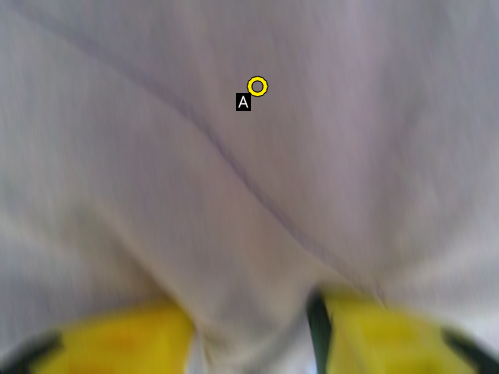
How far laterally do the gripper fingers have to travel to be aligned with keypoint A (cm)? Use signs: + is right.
0.1
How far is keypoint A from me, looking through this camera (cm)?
5.4
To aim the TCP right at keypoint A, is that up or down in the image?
up
